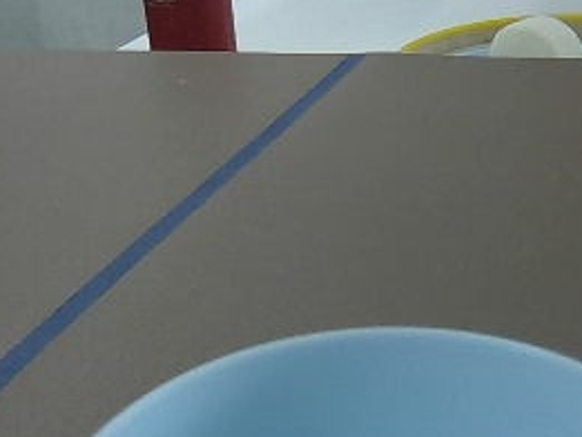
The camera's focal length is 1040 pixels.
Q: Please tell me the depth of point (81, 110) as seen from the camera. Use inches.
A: 21.2
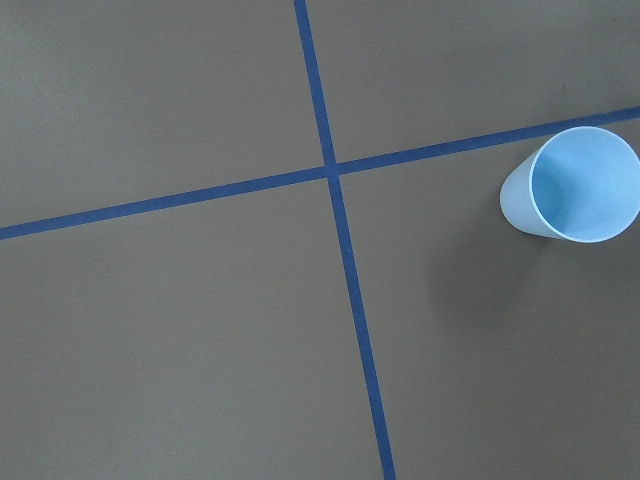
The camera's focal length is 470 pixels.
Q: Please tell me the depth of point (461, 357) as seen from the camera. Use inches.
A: 15.1
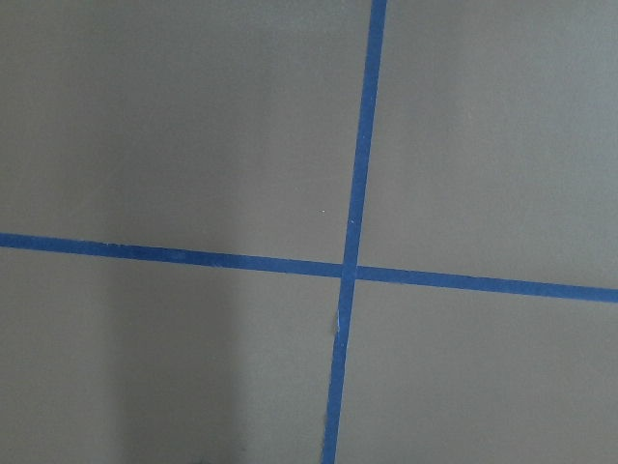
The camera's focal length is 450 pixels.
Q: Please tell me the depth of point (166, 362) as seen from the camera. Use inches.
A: 12.6
